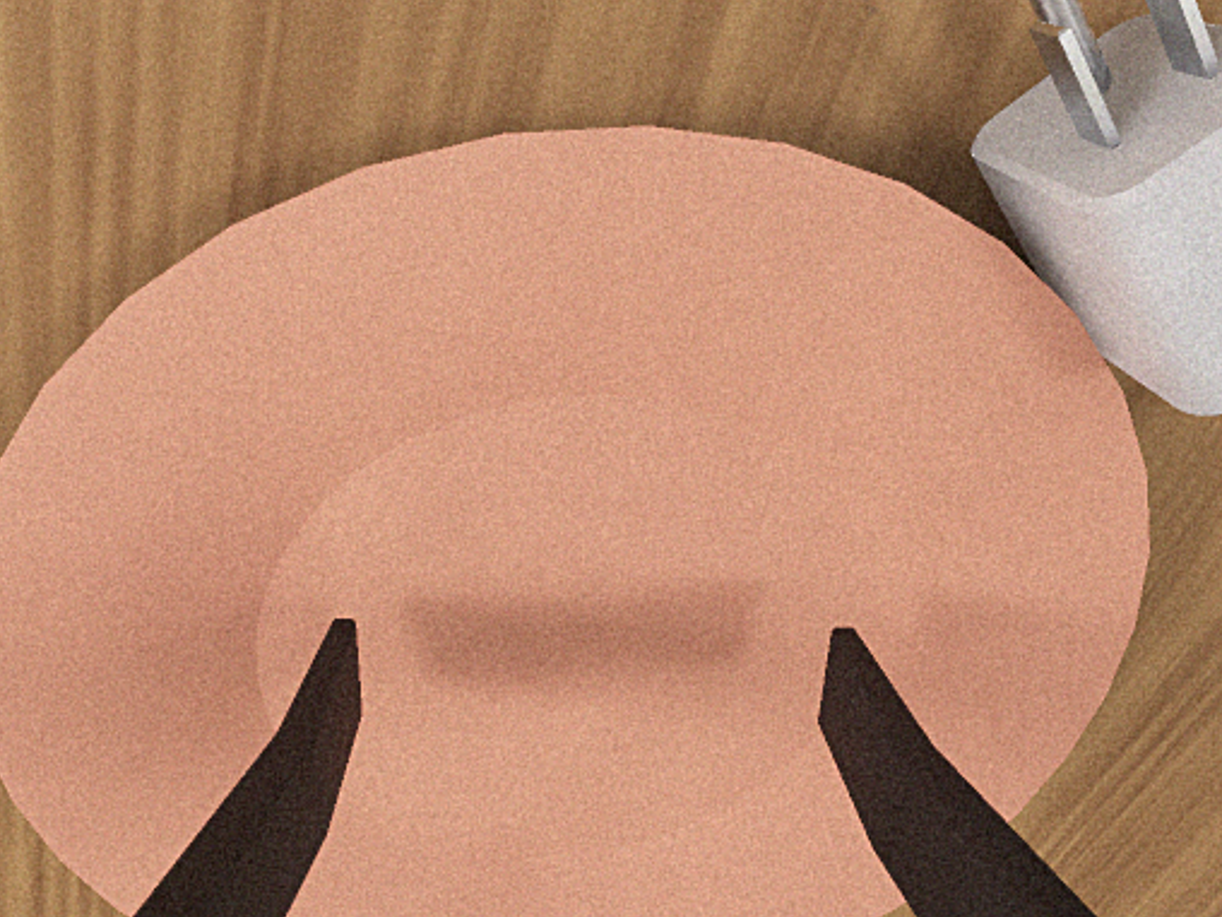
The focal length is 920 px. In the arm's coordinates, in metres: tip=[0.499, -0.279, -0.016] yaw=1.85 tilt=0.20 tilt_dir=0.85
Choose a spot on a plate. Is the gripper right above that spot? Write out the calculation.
Plate: at (556, 554)
Spot straight below the gripper: (579, 616)
Offset right in the image ≈ -0.004 m
Offset up in the image ≈ 0.015 m
Image right, in the arm's axes = (cos(yaw), sin(yaw)) = (cos(1.85), sin(1.85)) = (-0.276, 0.961)
Image up, in the arm's axes = (-sin(yaw), cos(yaw)) = (-0.961, -0.276)
Move = offset right × image right + offset up × image up = -0.004 × (-0.276, 0.961) + 0.015 × (-0.961, -0.276) = (-0.013, -0.008) m
Target = tip + move = (0.499, -0.279) + (-0.013, -0.008) = (0.486, -0.287) m
Distance to move = √((-0.013)² + (-0.008)²) = 0.015 m
Lined up (within 0.02 m)? 0.015 < 0.02, so yes
